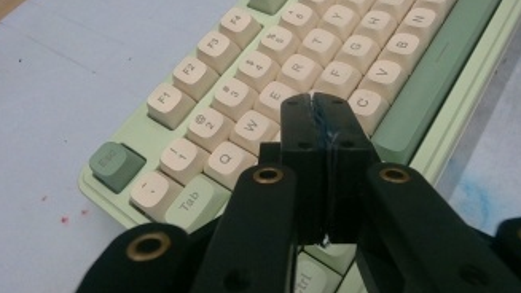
Q: Does the green Esc key measure less than 5 centimeters from side to side?
A) Yes
B) No
A: A)
Q: What's the range from the camera to the keyboard?
A) 3.8 centimeters
B) 36.0 centimeters
C) 8.0 centimeters
D) 16.9 centimeters
A: D)
